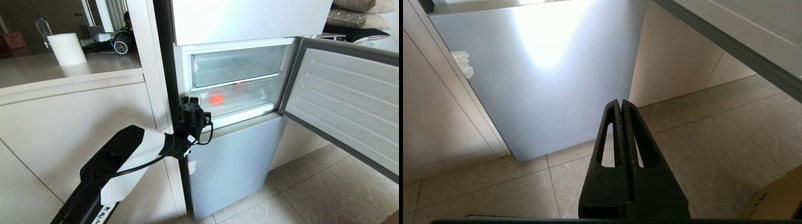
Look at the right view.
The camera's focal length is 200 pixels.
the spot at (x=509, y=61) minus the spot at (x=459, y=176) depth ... -357 mm
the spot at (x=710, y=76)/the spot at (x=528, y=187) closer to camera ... the spot at (x=528, y=187)
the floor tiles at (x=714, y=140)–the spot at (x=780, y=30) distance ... 1070 mm
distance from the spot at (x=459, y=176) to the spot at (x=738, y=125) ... 1665 mm
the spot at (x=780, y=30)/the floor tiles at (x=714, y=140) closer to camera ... the spot at (x=780, y=30)
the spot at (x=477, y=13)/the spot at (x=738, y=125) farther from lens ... the spot at (x=738, y=125)
